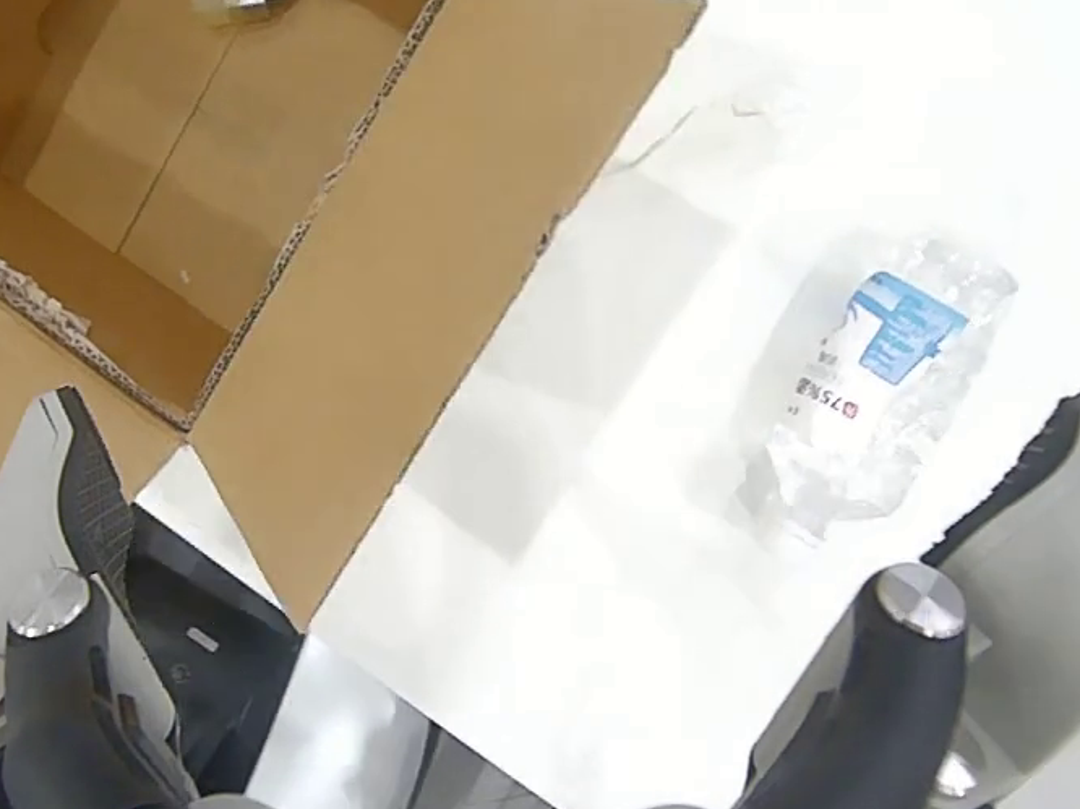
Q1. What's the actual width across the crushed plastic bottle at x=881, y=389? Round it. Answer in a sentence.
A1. From the image, the width of the crushed plastic bottle at x=881, y=389 is estimated at 8 cm.

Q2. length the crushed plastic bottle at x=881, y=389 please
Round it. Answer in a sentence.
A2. The overall length of the crushed plastic bottle at x=881, y=389 works out to 16 cm.

